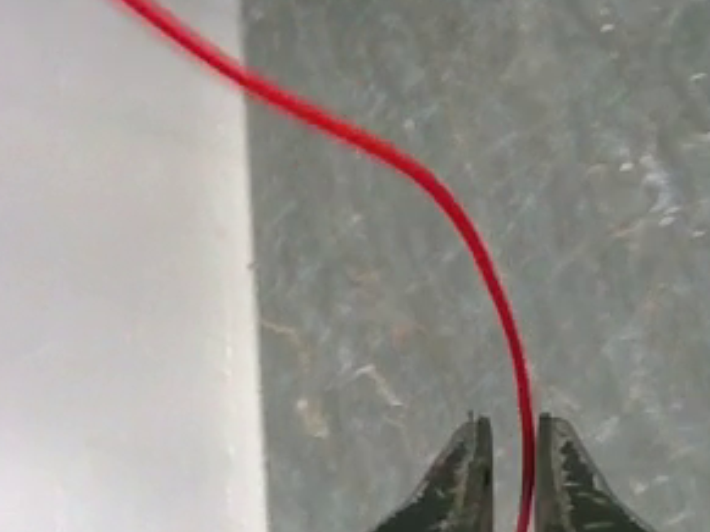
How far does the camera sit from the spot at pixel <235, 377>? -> Its depth is about 59.7 cm.
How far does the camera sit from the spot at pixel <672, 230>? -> Its depth is about 33.2 cm.
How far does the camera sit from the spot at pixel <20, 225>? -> Its depth is about 57.5 cm.
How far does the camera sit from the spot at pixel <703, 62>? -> Its depth is about 33.2 cm.
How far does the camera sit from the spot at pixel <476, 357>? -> Its depth is about 41.2 cm.
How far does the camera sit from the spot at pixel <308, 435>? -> Its depth is about 52.0 cm.
